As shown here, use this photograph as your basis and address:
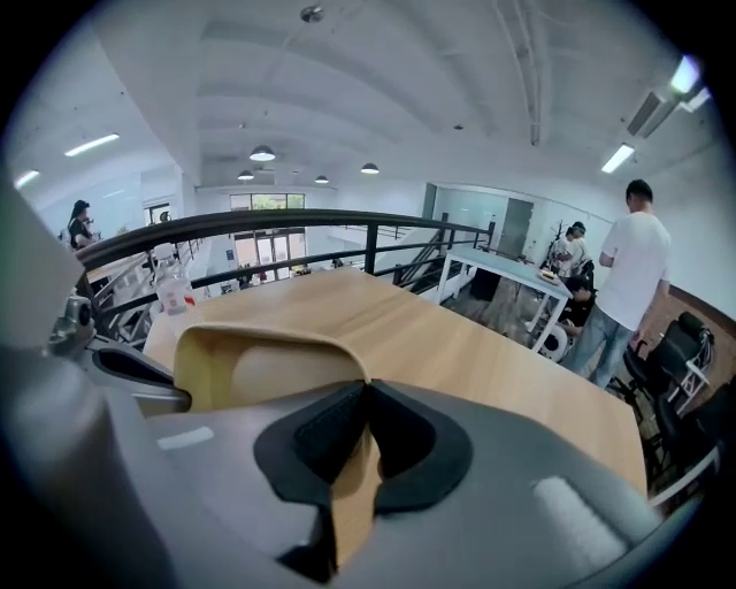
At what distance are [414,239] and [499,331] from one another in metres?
2.796

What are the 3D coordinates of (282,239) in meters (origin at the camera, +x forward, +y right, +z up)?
(6.439, -3.525, 2.274)

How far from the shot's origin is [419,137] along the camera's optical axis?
151.47 inches

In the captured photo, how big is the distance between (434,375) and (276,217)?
0.718 m

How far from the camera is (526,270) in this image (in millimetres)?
1318

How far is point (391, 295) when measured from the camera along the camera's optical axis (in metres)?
0.582

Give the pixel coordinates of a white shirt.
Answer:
[633, 277]

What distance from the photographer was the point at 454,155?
353.6cm

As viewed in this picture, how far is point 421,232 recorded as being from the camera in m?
3.931

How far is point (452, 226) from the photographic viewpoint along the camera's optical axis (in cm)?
170.5

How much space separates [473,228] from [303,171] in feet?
20.708

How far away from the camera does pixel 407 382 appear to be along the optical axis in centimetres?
28.4

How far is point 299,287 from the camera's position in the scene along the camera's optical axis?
1.911 feet

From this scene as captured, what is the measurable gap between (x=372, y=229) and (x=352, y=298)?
617 mm

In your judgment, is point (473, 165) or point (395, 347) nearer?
point (395, 347)

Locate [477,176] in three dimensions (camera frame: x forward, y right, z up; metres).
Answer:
(3.410, 2.733, 2.991)

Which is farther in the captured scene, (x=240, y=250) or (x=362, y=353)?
(x=240, y=250)

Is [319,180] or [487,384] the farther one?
[319,180]
